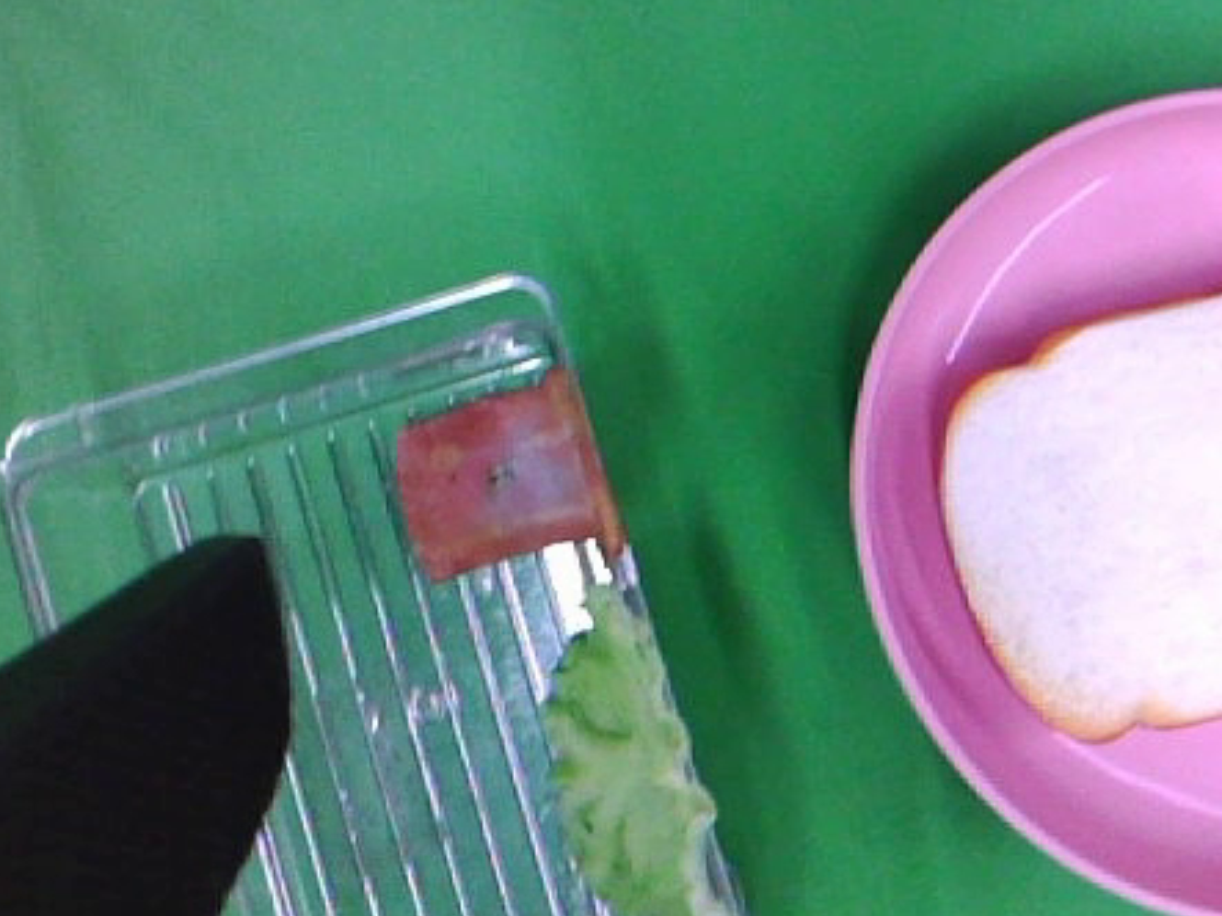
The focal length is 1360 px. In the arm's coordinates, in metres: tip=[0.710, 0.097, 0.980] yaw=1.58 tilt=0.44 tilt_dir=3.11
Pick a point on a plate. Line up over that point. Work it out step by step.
Plate: at (1151, 202)
Where the gripper would land: (760, 451)
Gap right in the picture ≈ 0.105 m
Gap up in the picture ≈ 0.069 m
Picture right, in the arm's axes = (cos(yaw), sin(yaw)) = (cos(1.58), sin(1.58)) = (-0.009, 1.000)
Picture up, in the arm's axes = (-sin(yaw), cos(yaw)) = (-1.000, -0.009)
Move = gap right × picture right + gap up × picture up = 0.105 × (-0.009, 1.000) + 0.069 × (-1.000, -0.009) = (-0.070, 0.104) m
Goal = tip + move = (0.710, 0.097) + (-0.070, 0.104) = (0.640, 0.201) m
Distance to move = √((-0.070)² + 0.104²) = 0.125 m
Lined up before moving (within 0.02 m)? 0.125 ≥ 0.02, so no
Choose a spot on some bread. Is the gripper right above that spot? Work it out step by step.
Bread: at (1151, 484)
Where the gripper would land: (760, 451)
Gap right in the picture ≈ 0.097 m
Gap up in the picture ≈ -0.005 m
Picture right, in the arm's axes = (cos(yaw), sin(yaw)) = (cos(1.58), sin(1.58)) = (-0.009, 1.000)
Picture up, in the arm's axes = (-sin(yaw), cos(yaw)) = (-1.000, -0.009)
Move = gap right × picture right + gap up × picture up = 0.097 × (-0.009, 1.000) + (-0.005) × (-1.000, -0.009) = (0.004, 0.097) m
Goal = tip + move = (0.710, 0.097) + (0.004, 0.097) = (0.714, 0.194) m
Distance to move = √(0.004² + 0.097²) = 0.097 m
Lined up (within 0.02 m)? 0.097 ≥ 0.02, so no
